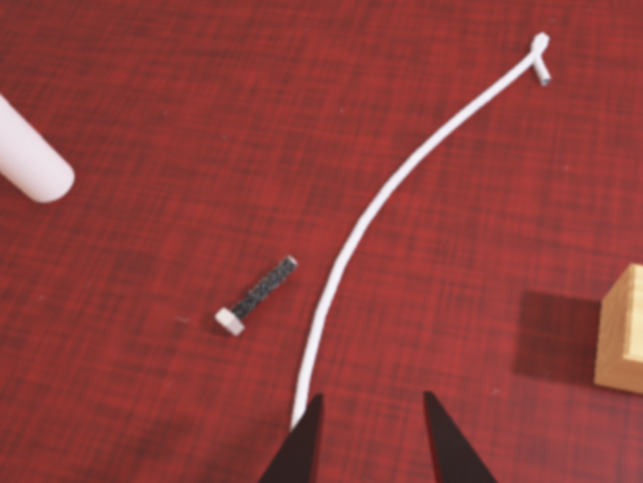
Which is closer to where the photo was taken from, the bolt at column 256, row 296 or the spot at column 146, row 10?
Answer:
bolt at column 256, row 296
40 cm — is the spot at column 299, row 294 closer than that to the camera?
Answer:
Yes
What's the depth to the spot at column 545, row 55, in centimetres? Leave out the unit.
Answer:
22.4
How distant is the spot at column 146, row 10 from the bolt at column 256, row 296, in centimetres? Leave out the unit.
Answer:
16.9
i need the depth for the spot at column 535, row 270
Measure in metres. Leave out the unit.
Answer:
0.178
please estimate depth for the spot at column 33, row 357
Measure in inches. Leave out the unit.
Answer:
7.7
